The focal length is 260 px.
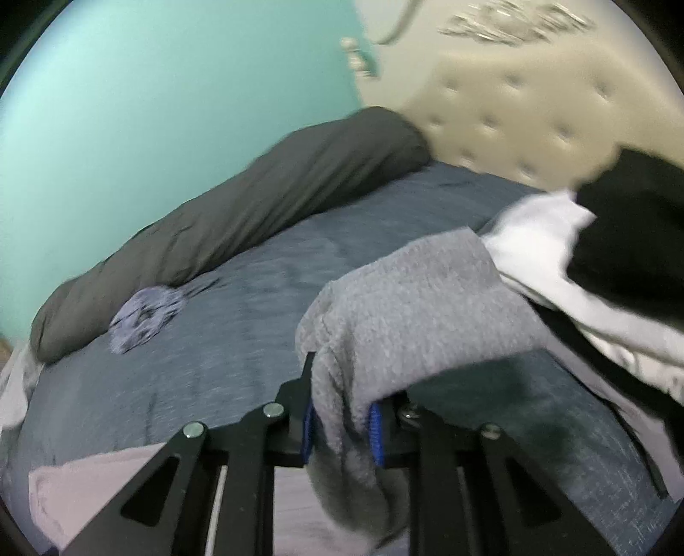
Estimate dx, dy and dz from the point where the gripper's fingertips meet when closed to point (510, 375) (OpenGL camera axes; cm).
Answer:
(17.2, -4.8, -9.0)

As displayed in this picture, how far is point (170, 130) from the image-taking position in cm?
68.5

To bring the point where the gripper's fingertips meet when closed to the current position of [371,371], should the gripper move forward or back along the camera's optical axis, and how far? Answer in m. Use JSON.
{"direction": "back", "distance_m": 0.042}

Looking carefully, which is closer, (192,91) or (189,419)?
(189,419)

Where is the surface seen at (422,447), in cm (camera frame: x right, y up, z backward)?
(2.3, -4.3, -6.2)

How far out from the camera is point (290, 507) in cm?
19.4

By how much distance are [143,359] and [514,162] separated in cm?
94.1

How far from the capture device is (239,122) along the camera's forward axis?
77.3 cm

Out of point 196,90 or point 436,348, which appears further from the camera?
point 196,90

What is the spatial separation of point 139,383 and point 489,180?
0.912 m

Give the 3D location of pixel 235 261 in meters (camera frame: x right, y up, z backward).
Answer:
(-0.285, 0.084, -0.665)

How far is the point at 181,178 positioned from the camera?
2.581ft

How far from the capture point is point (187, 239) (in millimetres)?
656

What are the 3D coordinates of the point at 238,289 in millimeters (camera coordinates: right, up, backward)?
(-233, 8, -561)

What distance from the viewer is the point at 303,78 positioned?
2.498 ft

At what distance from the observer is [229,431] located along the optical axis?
7.2cm

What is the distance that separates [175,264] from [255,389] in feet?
1.711

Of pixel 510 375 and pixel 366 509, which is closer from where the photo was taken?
pixel 366 509

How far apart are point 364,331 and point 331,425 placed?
3.7 cm

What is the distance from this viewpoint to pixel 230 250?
2.185ft

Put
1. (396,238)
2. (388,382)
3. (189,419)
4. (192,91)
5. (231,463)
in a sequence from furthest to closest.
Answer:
(192,91) → (396,238) → (189,419) → (388,382) → (231,463)

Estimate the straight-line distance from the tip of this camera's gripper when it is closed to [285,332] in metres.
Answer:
0.296

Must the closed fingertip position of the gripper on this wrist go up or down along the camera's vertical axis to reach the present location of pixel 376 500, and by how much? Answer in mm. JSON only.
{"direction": "down", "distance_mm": 54}

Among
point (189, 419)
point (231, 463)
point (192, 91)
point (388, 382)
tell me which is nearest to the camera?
point (231, 463)

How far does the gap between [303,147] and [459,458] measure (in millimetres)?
781

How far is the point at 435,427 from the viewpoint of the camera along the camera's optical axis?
0.228ft

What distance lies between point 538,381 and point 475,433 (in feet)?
0.684
